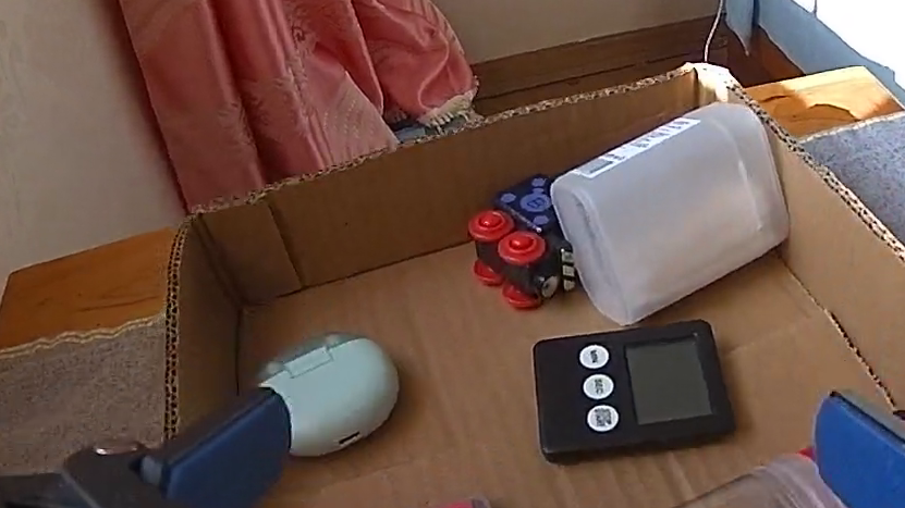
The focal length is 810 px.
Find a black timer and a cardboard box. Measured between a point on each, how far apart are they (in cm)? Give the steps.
Black timer: at (631, 388), depth ≈ 29.1 cm
Cardboard box: at (358, 246), depth ≈ 37.0 cm
Offset in the image plane ≈ 12.8 cm
Depth offset = 37.0 − 29.1 = 7.9 cm
Straight-line distance = √(offset in the image plane² + depth offset²) = √(12.8² + 7.9²) = 15.0 cm
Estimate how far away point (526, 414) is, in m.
0.305
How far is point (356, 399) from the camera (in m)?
0.294
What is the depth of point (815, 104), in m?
0.476
